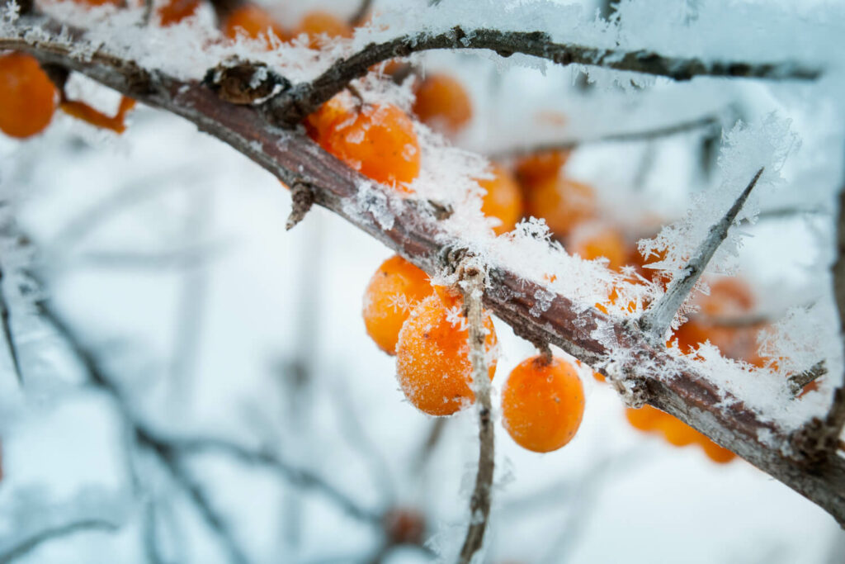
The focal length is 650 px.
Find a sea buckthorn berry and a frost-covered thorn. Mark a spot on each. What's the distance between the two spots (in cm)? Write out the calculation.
Sea buckthorn berry: at (438, 357), depth ≈ 4.8 cm
Frost-covered thorn: at (692, 271), depth ≈ 4.5 cm
Offset in the image plane ≈ 1.9 cm
Depth offset = 4.8 − 4.5 = 0.3 cm
Straight-line distance = √(offset in the image plane² + depth offset²) = √(1.9² + 0.3²) = 1.9 cm
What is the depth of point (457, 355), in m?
0.049
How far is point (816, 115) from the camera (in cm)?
3.3
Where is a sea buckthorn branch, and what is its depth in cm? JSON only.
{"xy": [526, 46], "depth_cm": 4.5}
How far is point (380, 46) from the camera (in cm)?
5.4
